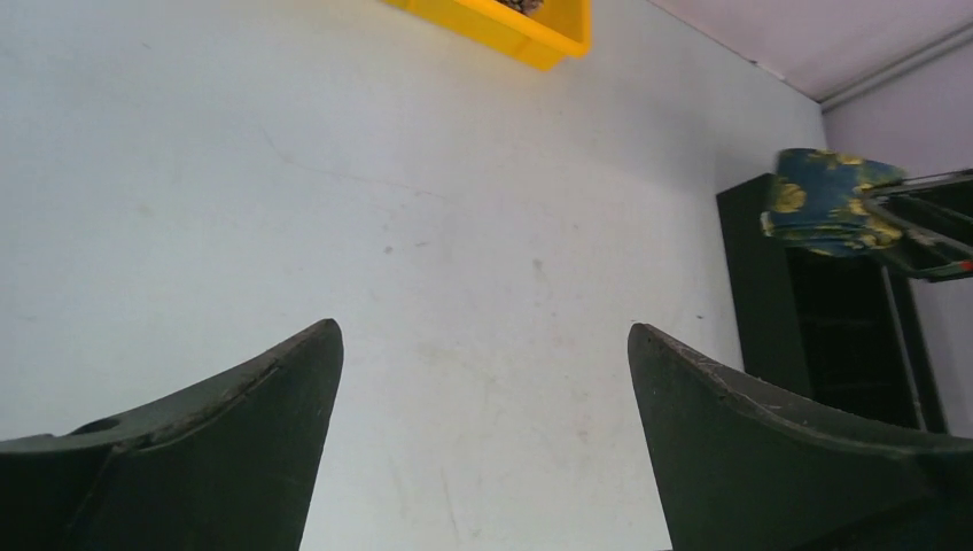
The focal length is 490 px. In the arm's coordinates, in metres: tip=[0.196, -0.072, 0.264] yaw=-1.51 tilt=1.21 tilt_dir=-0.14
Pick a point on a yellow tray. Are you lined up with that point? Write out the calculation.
Yellow tray: pixel (542, 37)
Spot straight below the gripper: (324, 383)
Offset right in the picture ≈ 0.171 m
Offset up in the picture ≈ 0.337 m
Picture right, in the arm's axes = (cos(yaw), sin(yaw)) = (cos(-1.51), sin(-1.51)) = (0.061, -0.998)
Picture up, in the arm's axes = (-sin(yaw), cos(yaw)) = (0.998, 0.061)
Move = offset right × picture right + offset up × picture up = 0.171 × (0.061, -0.998) + 0.337 × (0.998, 0.061) = (0.347, -0.150) m
Target = tip + move = (0.196, -0.072) + (0.347, -0.150) = (0.543, -0.222) m
Length of the move = √(0.347² + (-0.150)²) = 0.378 m
Lined up (within 0.02 m)? 0.378 ≥ 0.02, so no
